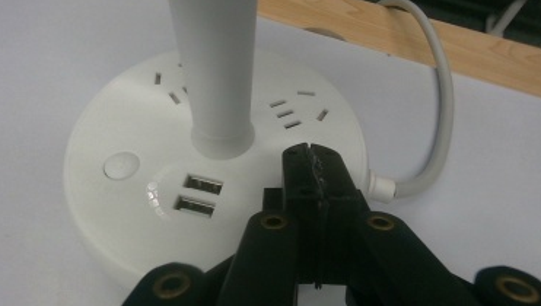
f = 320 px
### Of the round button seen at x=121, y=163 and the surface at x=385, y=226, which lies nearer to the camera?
the surface at x=385, y=226

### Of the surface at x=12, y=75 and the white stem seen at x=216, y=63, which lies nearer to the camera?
the white stem seen at x=216, y=63

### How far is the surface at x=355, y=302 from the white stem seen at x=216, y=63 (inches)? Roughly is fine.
3 inches

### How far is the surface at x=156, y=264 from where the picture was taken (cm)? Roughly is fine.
10 centimeters

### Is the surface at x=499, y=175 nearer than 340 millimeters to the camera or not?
yes

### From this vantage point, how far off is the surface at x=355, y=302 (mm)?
71 millimeters

